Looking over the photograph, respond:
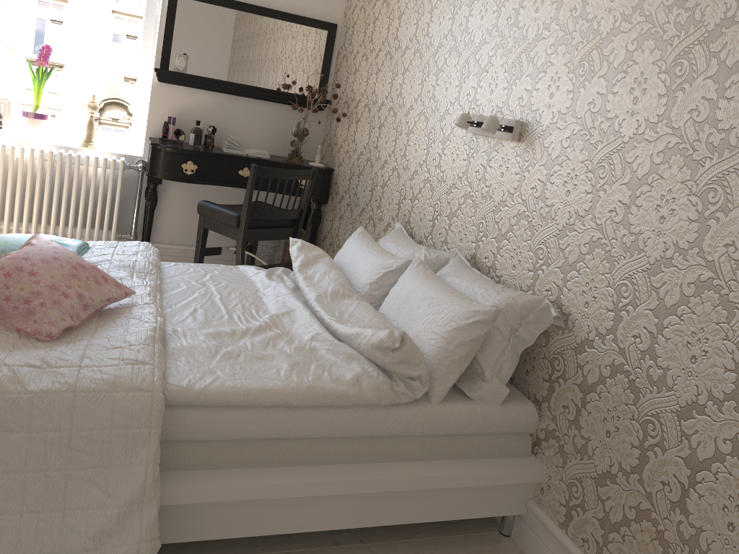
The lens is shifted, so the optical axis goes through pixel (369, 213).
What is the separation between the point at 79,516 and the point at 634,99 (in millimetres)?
1670

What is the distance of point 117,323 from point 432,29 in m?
1.91

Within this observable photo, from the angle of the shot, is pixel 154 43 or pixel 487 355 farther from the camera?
pixel 154 43

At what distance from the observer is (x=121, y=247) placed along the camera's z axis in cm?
243

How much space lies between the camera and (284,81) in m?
4.14

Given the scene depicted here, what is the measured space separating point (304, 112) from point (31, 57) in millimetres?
1668

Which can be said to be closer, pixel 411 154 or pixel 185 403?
pixel 185 403

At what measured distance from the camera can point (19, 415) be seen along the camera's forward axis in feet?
4.43

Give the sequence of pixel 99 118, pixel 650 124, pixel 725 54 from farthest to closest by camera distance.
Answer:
1. pixel 99 118
2. pixel 650 124
3. pixel 725 54

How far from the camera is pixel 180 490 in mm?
1472

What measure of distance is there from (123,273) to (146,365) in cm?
69

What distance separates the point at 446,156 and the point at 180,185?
6.77 ft

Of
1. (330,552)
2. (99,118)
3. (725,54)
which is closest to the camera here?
(725,54)

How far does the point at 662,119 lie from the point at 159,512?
61.6 inches

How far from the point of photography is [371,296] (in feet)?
7.80

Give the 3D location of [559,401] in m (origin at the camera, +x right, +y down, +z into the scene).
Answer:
(0.55, 0.55, 1.86)

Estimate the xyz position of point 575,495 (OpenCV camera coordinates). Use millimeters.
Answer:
(568, 780, 1754)

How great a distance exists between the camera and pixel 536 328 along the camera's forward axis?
193 cm

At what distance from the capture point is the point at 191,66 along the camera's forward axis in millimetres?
3923

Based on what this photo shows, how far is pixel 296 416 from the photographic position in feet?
5.38

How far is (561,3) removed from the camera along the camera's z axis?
2.05m

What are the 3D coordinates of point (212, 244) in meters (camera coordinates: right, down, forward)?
(-1.04, 0.21, 4.20)

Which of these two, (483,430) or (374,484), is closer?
(374,484)
